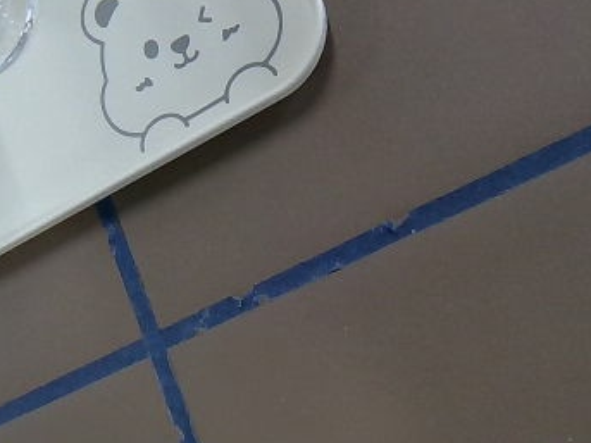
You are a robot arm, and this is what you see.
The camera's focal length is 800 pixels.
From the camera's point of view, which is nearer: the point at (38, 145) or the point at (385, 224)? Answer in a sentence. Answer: Of the point at (38, 145) and the point at (385, 224), the shallower in depth is the point at (385, 224).
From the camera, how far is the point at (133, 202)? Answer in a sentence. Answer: The distance from the camera to the point at (133, 202) is 15.6 in.
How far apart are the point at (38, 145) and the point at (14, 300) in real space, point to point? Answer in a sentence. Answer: From the point at (38, 145) to the point at (14, 300) it is 3.2 in.
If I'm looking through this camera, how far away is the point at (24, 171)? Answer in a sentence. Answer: The z-distance from the camera to the point at (24, 171) is 16.6 in.
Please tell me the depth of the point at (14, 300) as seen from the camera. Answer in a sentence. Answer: The point at (14, 300) sits 16.6 in from the camera.
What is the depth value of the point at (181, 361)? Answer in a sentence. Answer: Seen from the camera, the point at (181, 361) lies at a depth of 14.9 in.
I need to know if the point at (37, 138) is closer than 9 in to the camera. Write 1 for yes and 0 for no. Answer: 0
